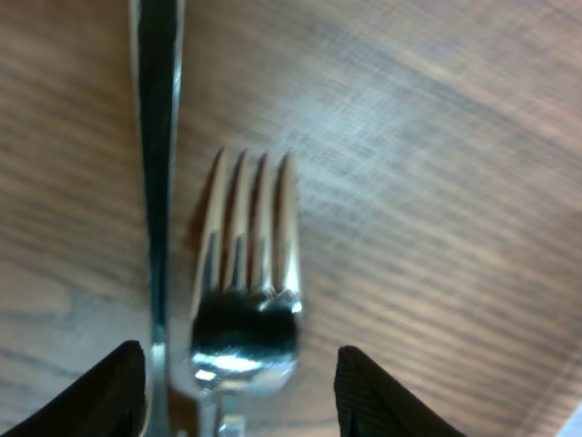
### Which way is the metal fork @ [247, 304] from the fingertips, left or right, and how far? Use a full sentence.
The horizontal offset in the image from the tool tip to the metal fork @ [247, 304] is 0.2 cm right.

